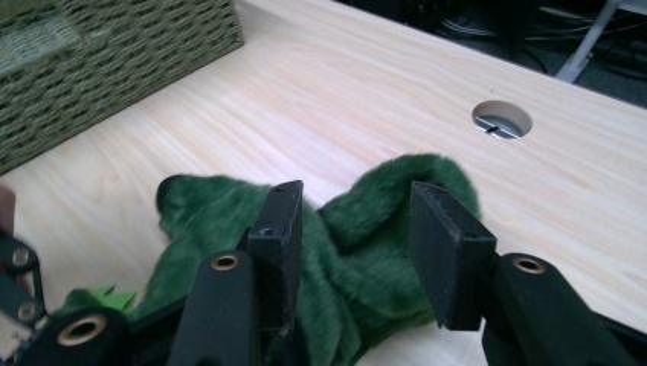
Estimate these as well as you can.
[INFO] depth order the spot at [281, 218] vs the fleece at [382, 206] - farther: The fleece at [382, 206]
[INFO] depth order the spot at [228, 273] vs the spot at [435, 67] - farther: The spot at [435, 67]
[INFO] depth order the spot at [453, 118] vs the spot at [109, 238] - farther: The spot at [453, 118]
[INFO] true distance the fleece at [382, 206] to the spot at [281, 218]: 117 mm
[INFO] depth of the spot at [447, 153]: 272 mm
